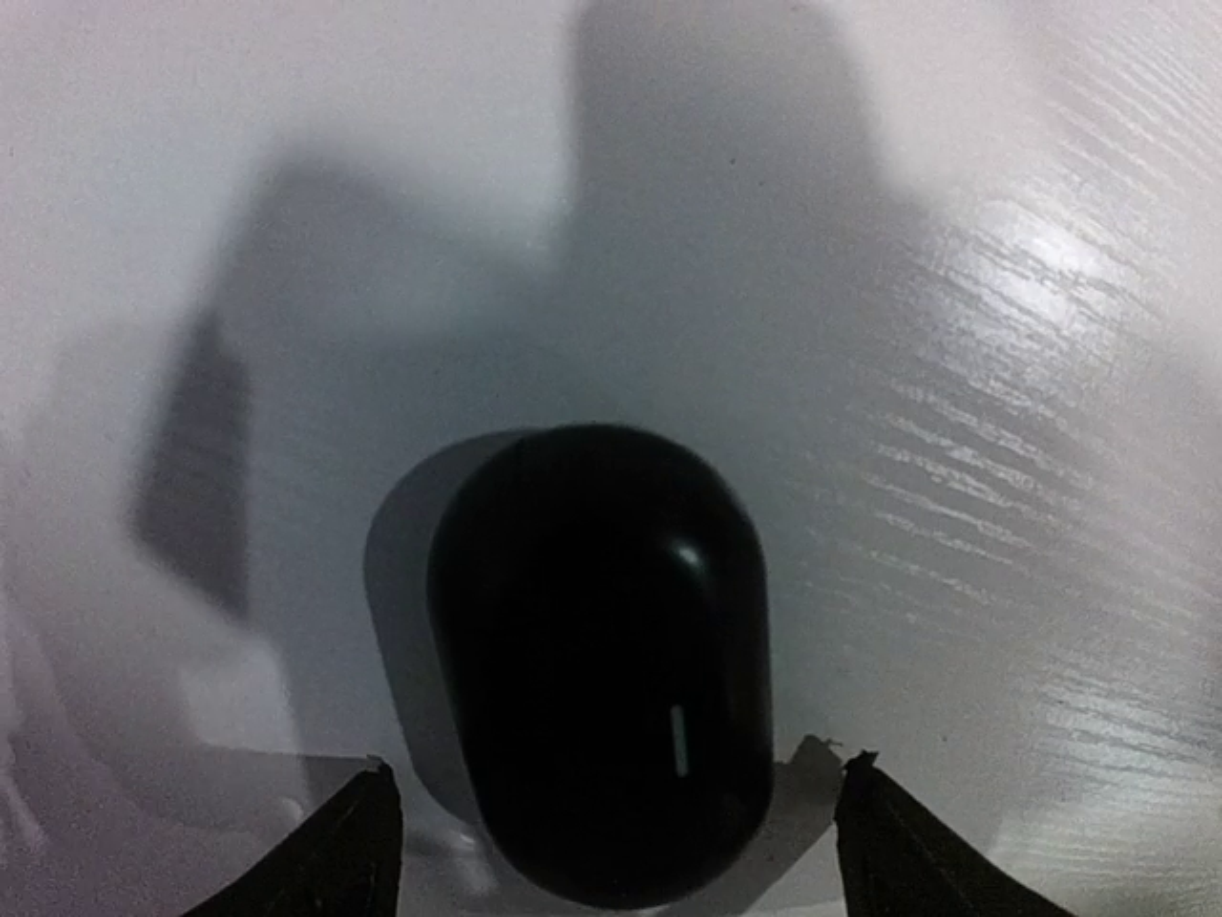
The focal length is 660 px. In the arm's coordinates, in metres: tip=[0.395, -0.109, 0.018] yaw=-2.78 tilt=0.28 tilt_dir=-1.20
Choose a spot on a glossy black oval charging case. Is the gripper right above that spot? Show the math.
Glossy black oval charging case: at (600, 600)
Where the gripper would land: (612, 808)
Offset right in the image ≈ -0.001 m
Offset up in the image ≈ 0.043 m
Image right, in the arm's axes = (cos(yaw), sin(yaw)) = (cos(-2.78), sin(-2.78)) = (-0.935, -0.354)
Image up, in the arm's axes = (-sin(yaw), cos(yaw)) = (0.354, -0.935)
Move = offset right × image right + offset up × image up = -0.001 × (-0.935, -0.354) + 0.043 × (0.354, -0.935) = (0.016, -0.040) m
New position = tip + move = (0.395, -0.109) + (0.016, -0.040) = (0.411, -0.149) m
Distance to move = √(0.016² + (-0.040)²) = 0.043 m
Lined up (within 0.02 m)? 0.043 ≥ 0.02, so no
